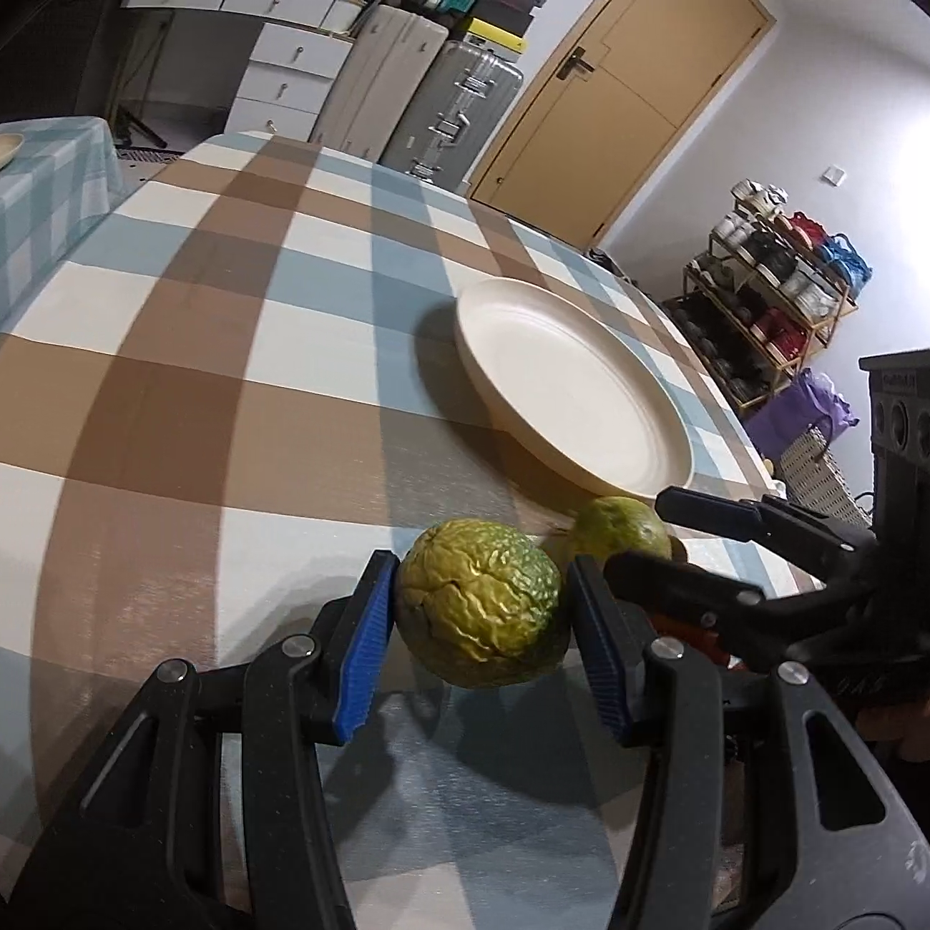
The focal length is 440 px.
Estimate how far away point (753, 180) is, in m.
1.881
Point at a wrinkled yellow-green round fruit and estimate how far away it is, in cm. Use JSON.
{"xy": [476, 614], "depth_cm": 9.2}
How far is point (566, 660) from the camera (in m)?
0.190
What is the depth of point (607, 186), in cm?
254.1
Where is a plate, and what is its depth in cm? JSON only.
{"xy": [559, 382], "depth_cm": 34.3}
